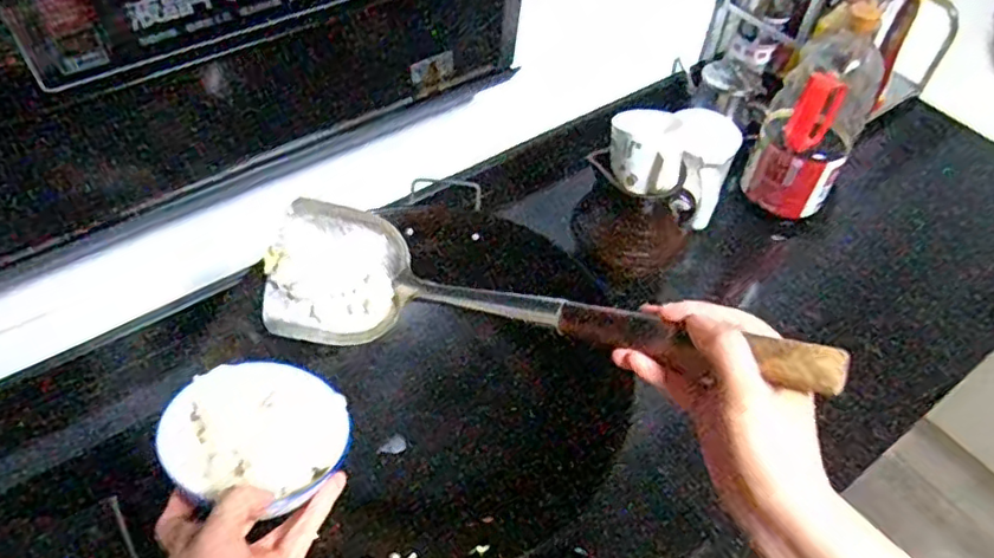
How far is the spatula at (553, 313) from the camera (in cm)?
45.5
